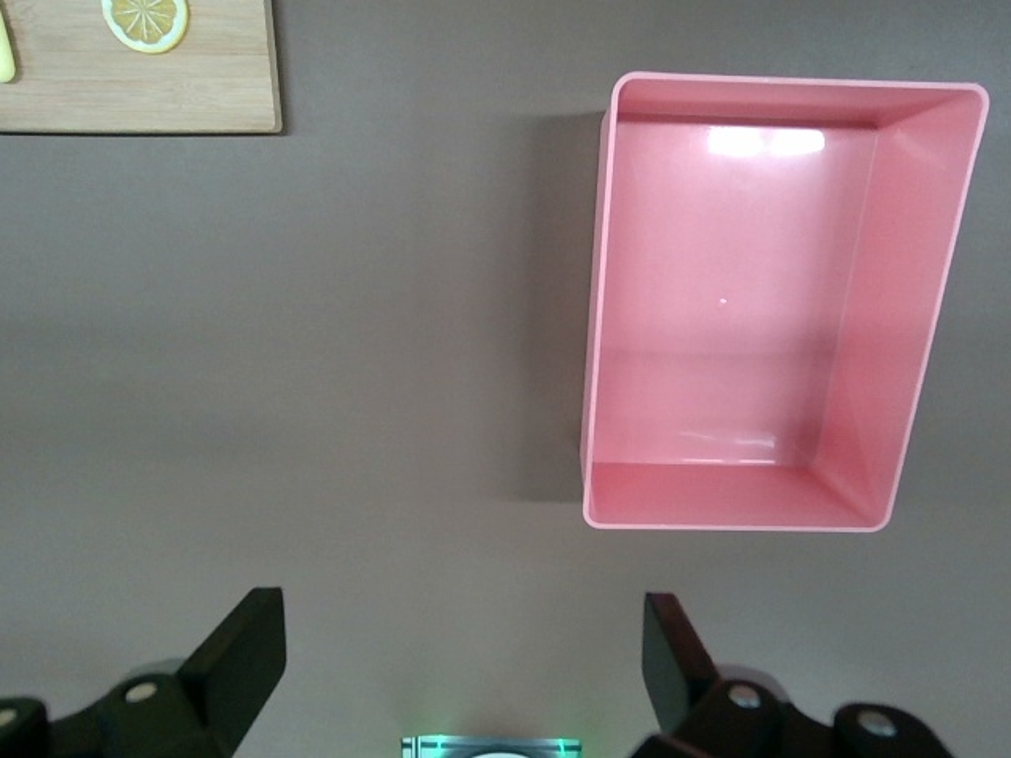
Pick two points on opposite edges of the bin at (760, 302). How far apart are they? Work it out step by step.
Physical span: about 24.7 cm
Edge pixels: (592, 294), (937, 316)
Span in the image = sqrt((937 - 592)^2 + (316 - 294)^2) = 346 px
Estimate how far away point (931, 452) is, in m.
0.565
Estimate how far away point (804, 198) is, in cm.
49.9
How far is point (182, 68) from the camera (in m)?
0.453
